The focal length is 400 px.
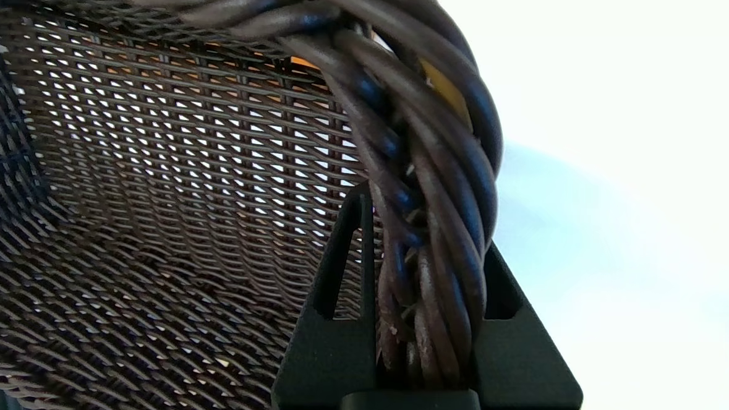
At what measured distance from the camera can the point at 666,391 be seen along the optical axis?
11.61 inches

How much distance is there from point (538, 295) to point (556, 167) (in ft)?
0.347

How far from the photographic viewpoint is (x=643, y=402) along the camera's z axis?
30.4 cm

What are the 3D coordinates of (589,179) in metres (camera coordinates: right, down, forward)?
(0.165, -0.019, 0.292)

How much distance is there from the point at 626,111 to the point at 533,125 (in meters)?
0.060

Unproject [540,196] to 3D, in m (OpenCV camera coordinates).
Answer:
(0.137, -0.007, 0.311)

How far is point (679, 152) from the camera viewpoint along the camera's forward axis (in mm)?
262

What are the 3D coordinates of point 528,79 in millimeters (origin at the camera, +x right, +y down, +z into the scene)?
(122, -94, 298)

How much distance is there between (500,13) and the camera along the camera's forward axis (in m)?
0.299

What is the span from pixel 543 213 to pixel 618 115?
0.085 m

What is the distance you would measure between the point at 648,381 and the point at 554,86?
0.234 metres

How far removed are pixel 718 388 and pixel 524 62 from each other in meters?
0.269

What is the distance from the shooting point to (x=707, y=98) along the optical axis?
250mm

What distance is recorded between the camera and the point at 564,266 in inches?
12.32

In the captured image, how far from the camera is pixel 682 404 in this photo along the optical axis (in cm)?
29.0

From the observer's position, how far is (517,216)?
0.322 meters

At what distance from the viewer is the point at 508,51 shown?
30.1 centimetres
